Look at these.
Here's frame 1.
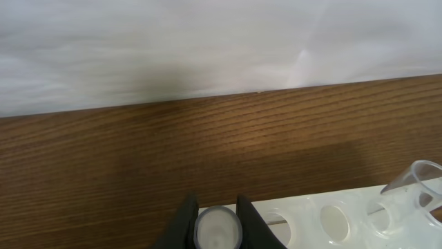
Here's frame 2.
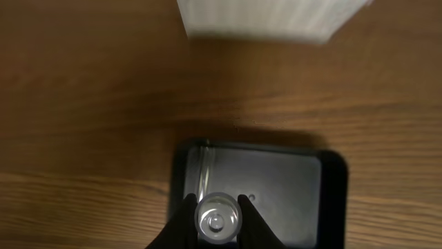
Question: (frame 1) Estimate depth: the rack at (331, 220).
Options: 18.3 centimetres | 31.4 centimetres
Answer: 18.3 centimetres

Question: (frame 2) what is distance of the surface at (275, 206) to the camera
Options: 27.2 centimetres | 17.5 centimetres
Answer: 27.2 centimetres

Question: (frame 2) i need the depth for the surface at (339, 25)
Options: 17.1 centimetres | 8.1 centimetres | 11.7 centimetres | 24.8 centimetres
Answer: 24.8 centimetres

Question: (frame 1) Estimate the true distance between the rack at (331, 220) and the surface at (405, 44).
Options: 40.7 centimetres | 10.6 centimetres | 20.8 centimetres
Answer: 20.8 centimetres

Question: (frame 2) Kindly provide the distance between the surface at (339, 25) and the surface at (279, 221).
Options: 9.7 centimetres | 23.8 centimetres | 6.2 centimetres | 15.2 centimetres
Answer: 23.8 centimetres

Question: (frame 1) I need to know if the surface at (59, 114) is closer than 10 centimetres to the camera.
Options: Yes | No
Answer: No

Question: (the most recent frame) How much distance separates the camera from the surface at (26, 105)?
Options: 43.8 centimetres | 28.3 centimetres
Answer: 28.3 centimetres

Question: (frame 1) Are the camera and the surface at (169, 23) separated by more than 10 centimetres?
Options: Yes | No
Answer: Yes

